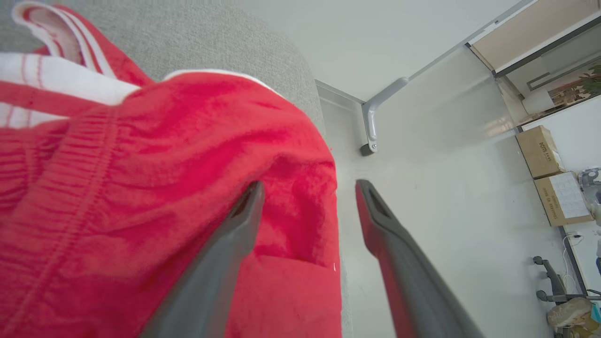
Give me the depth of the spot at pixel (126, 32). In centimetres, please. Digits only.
17.1

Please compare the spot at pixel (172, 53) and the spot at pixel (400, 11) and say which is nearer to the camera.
spot at pixel (172, 53)

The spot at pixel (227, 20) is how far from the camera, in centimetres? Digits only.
25.9

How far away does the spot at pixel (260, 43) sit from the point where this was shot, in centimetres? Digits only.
28.4

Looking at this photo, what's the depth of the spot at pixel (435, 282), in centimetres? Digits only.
6.2

